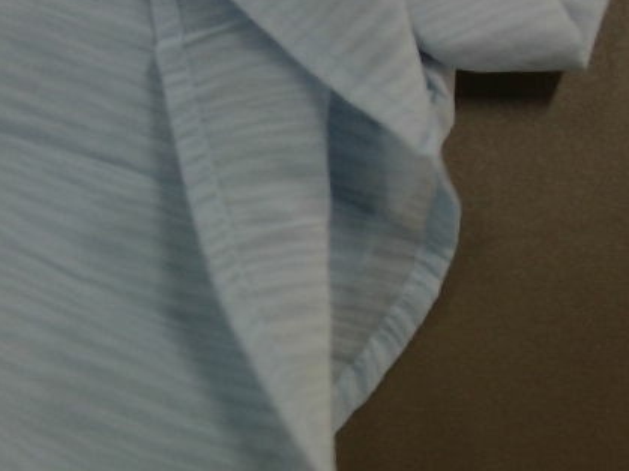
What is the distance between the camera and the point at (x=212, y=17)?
7.2 in.
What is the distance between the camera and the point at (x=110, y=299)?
6.9 in.
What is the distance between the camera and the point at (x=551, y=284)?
7.3 in.
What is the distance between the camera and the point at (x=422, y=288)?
7.1 in.
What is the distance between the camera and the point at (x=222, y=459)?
6.7 in.
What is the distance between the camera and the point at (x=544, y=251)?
7.3 in.
